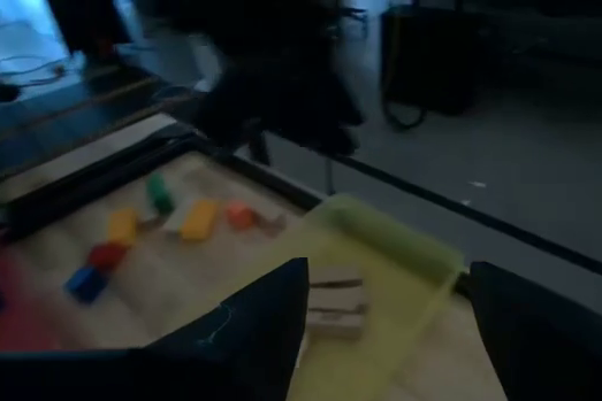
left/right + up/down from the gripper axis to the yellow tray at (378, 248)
Right: 1.5 centimeters; down: 16.5 centimeters.
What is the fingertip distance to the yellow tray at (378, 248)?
Approximately 38.1 centimeters.
